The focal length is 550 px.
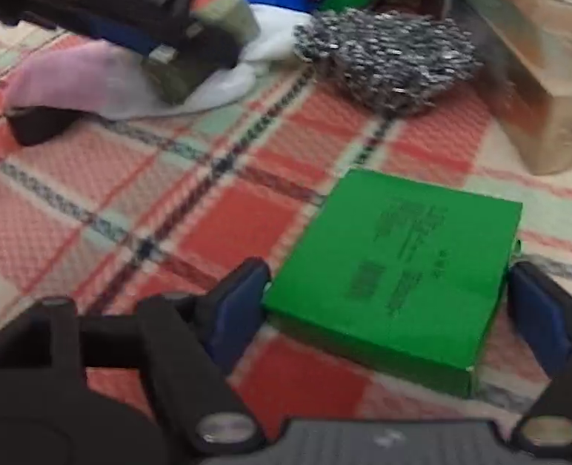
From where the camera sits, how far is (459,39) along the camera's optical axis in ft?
0.681

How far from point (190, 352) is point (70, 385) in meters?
0.020

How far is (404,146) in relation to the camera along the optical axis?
0.704 ft

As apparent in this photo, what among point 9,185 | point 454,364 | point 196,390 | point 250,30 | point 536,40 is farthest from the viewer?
point 250,30

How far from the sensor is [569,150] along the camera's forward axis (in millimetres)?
185

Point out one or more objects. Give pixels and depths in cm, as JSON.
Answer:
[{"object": "flat green box", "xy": [398, 275], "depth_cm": 12.6}]

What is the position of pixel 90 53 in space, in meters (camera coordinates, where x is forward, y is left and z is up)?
(0.249, 0.099, 0.083)

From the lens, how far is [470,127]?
0.716 ft

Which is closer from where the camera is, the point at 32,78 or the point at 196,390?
the point at 196,390

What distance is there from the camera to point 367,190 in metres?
0.146

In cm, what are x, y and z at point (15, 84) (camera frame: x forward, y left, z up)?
(24.2, 13.7, 6.6)

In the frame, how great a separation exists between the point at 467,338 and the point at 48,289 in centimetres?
14.5

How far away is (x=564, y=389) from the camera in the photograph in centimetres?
6.5

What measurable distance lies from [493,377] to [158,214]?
131 mm

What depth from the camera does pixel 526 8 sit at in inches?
8.57

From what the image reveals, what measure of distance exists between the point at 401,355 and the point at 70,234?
0.143 meters

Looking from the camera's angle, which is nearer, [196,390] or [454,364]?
[196,390]

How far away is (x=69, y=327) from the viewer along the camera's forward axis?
0.285 feet
